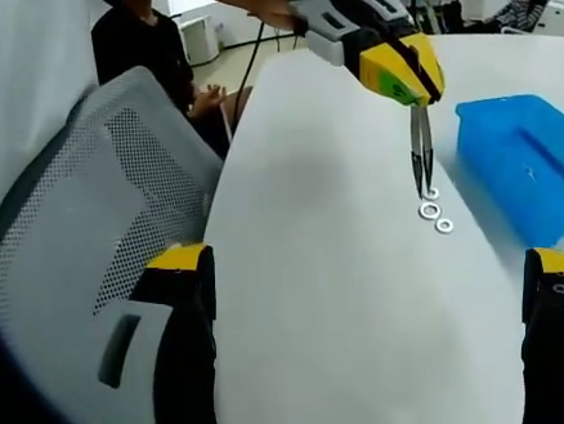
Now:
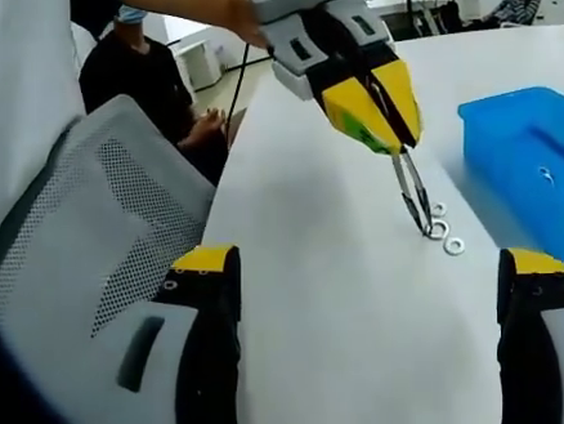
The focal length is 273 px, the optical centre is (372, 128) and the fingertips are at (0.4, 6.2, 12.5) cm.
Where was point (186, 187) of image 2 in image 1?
[194, 159]
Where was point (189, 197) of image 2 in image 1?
[198, 169]
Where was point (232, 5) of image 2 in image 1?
out of view
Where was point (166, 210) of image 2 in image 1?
[175, 180]
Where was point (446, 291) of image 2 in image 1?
[435, 264]
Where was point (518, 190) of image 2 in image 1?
[503, 183]
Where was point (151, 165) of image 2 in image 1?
[162, 135]
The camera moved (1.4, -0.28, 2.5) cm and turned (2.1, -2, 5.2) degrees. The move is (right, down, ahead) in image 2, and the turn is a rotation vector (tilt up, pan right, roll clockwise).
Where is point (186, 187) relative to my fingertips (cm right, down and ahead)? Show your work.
In image 1: (194, 159)
Lens distortion: too large to triangulate
Estimated depth ~ 24.0 cm
Right of the camera ~ -20.2 cm
Down from the camera ~ 6.4 cm
Offset = (right, down, depth) - fingertips = (-20.2, 6.4, 24.0) - (0.4, 6.2, 12.5) = (-20.6, 0.2, 11.5) cm
If I closed now, would that point be between the fingertips? no
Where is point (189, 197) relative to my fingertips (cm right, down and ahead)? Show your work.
In image 1: (198, 169)
Lens distortion: too large to triangulate
Estimated depth ~ 24.0 cm
Right of the camera ~ -19.7 cm
Down from the camera ~ 7.5 cm
Offset = (right, down, depth) - fingertips = (-19.7, 7.5, 24.0) - (0.4, 6.2, 12.5) = (-20.1, 1.3, 11.5) cm
If I closed now, would that point be between the fingertips? no
